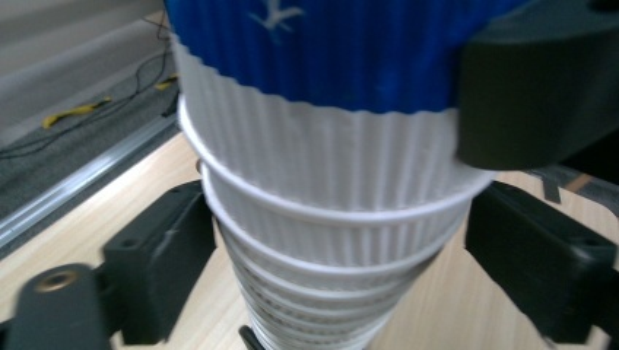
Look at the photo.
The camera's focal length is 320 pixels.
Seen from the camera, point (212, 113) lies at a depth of 0.06 m.
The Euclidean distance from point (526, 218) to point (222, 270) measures 0.32 m.
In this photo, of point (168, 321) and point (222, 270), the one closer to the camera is point (168, 321).
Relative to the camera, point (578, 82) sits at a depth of 0.03 m.
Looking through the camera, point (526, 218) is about 0.07 m away.
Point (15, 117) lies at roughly 1.38 m from the camera.
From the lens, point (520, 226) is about 0.07 m away.
